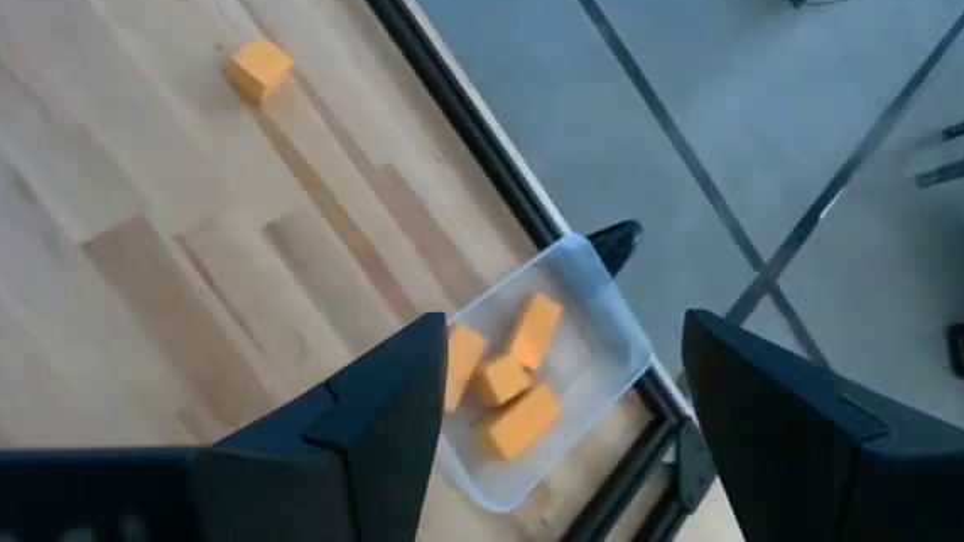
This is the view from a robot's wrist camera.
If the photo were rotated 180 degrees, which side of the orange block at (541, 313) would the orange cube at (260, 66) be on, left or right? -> right
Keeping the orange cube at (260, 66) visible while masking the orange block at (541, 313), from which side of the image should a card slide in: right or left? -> right
